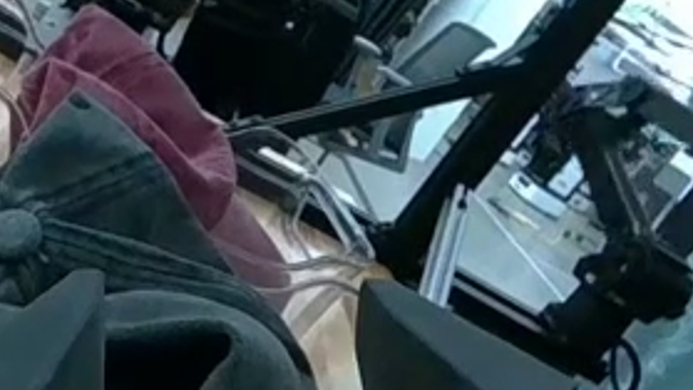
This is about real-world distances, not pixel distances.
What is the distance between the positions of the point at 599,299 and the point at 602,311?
0.01 meters

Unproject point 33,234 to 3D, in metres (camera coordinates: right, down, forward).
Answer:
(-0.101, 0.013, 0.247)

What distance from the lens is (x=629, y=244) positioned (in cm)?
94.5

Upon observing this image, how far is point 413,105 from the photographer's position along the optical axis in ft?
2.70

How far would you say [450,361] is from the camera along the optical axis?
0.271ft

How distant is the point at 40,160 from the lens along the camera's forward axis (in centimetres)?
26.5

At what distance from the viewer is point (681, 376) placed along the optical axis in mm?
2702

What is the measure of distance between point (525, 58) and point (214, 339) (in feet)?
2.18

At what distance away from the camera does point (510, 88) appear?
834mm

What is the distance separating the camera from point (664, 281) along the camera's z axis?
942mm

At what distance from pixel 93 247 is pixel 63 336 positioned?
18.5cm

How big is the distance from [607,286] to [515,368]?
0.92 meters

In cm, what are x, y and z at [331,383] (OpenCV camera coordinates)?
(-1.3, 12.6, 54.8)

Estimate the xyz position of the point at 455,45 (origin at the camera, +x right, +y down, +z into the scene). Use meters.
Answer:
(0.411, -0.593, 3.327)

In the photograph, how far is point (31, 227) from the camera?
0.25 meters

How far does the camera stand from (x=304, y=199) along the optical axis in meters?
0.81
